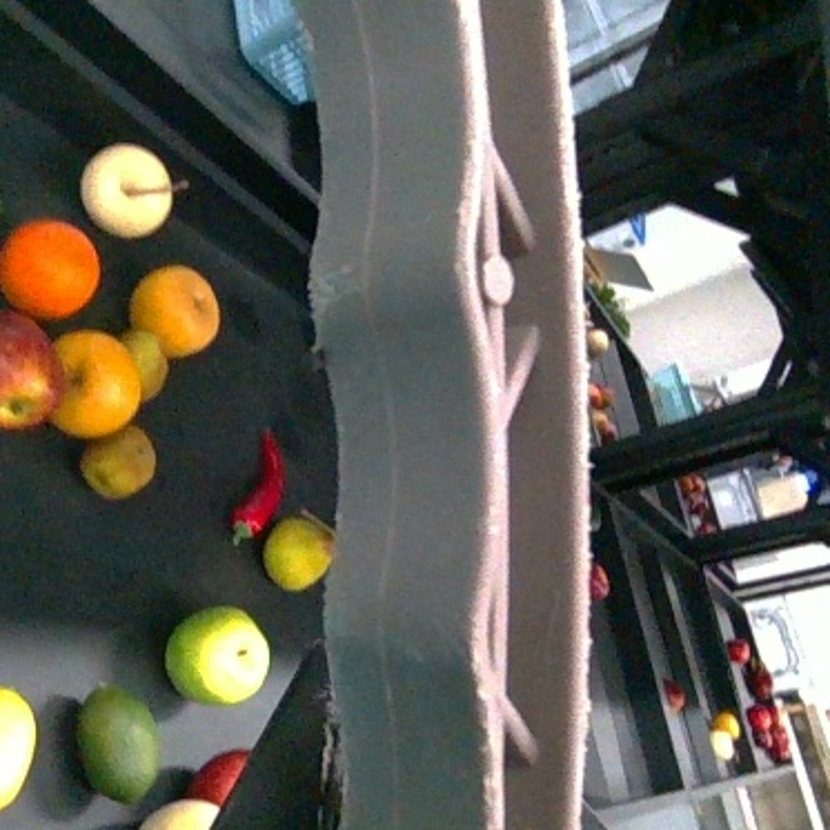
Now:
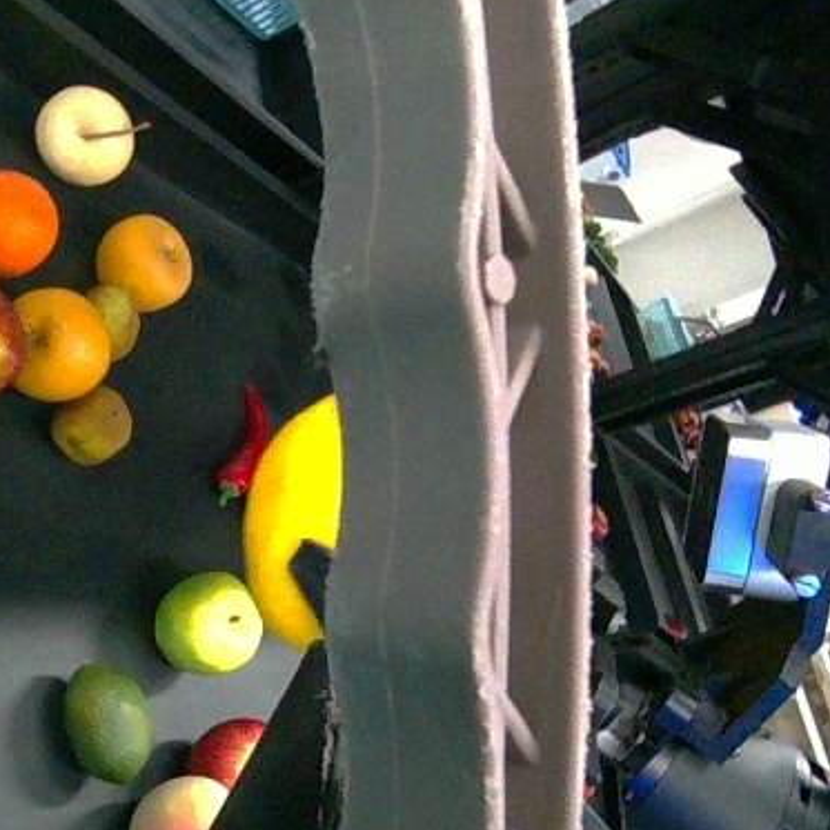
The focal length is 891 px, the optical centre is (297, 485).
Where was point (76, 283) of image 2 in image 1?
[111, 327]
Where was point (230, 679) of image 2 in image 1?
[234, 711]
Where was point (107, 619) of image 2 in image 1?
[122, 645]
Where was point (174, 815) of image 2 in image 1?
out of view
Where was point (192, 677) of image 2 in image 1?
[199, 706]
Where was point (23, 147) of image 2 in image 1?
[71, 201]
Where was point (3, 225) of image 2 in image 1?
[48, 271]
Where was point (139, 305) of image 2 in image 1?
[167, 350]
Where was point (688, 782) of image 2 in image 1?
moved
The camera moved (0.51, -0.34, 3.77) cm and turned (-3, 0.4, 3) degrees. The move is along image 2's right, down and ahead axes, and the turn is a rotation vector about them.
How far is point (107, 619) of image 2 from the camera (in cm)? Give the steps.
In image 1: (122, 645)
Lens distortion: small
With the camera's turn undone = (122, 645) rotated by (3, -0.4, -3) degrees = (124, 606)
Disparity in x = 124 - 107 = 17 px
Pixels from centre = 124 - 297 = -173 px
Depth = (focal length × move right - pixels from centre × move ahead) / disparity = (891 × 0.51 - (-173) × 3.77) / 17 = (454.41 - (-652.21)) / 17 = 1106.62 / 17 = 65.1 cm
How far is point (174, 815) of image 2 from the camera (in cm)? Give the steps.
In image 1: out of view, so can't triangulate
Estimated depth ≈ 58.2 cm
